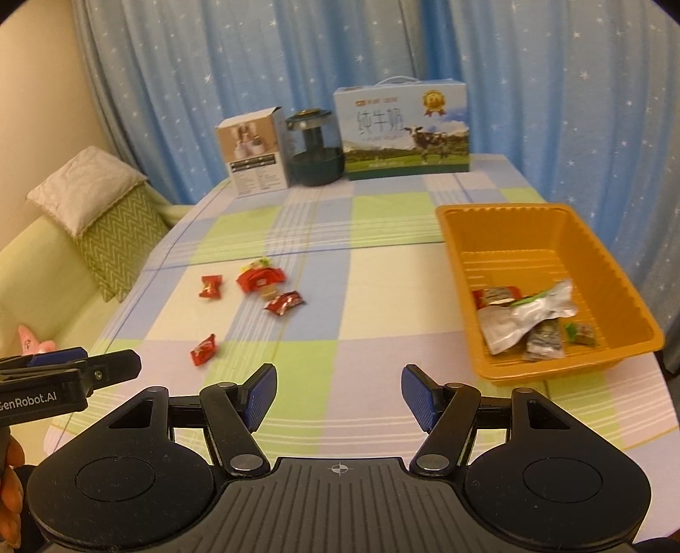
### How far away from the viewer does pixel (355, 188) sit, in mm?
approximately 644 millimeters

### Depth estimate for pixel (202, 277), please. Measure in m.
approximately 0.465 meters

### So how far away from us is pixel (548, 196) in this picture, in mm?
approximately 752 millimeters

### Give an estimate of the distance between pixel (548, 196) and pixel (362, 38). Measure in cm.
approximately 70.7 centimeters

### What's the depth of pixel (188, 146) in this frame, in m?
approximately 1.162 meters

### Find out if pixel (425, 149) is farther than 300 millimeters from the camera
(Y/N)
Y

